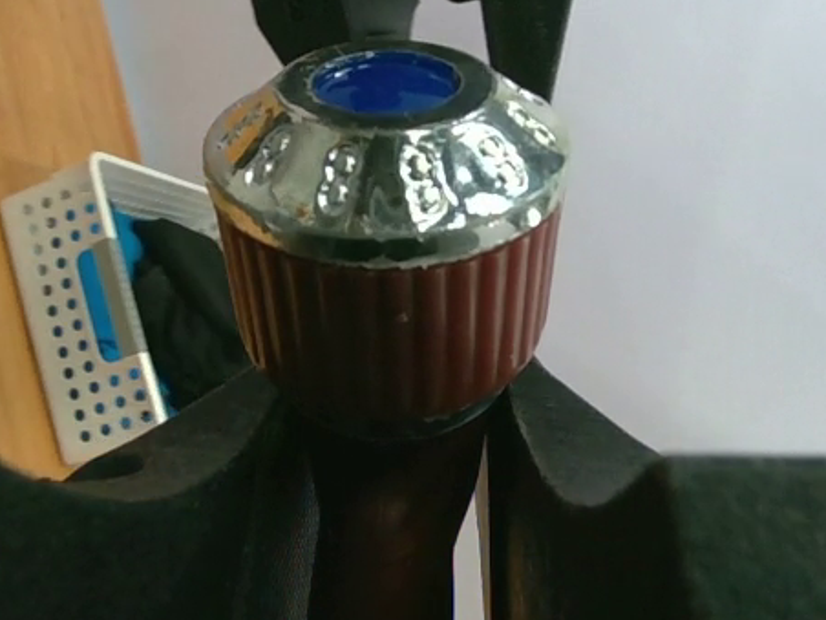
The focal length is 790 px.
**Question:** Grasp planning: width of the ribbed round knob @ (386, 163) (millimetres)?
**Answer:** 34 millimetres

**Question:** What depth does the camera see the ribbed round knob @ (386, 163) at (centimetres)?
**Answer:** 7.3 centimetres

